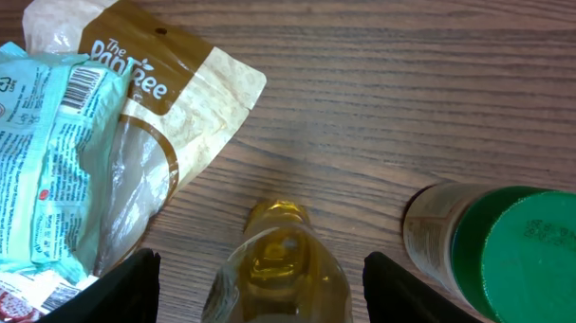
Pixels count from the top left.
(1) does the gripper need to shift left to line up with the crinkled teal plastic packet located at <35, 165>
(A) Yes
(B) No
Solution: A
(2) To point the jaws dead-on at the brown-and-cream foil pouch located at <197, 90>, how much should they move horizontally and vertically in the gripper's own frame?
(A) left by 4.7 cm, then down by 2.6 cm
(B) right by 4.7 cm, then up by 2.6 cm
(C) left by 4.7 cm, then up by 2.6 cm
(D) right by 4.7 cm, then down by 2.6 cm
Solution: C
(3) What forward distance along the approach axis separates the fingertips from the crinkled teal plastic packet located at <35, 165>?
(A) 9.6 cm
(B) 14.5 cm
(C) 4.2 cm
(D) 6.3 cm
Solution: D
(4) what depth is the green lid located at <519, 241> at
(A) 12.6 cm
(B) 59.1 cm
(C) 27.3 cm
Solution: A
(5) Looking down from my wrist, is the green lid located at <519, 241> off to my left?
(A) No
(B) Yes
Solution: A
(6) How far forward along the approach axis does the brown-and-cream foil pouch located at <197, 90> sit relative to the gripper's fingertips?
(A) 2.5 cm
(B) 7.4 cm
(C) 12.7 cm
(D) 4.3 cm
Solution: C
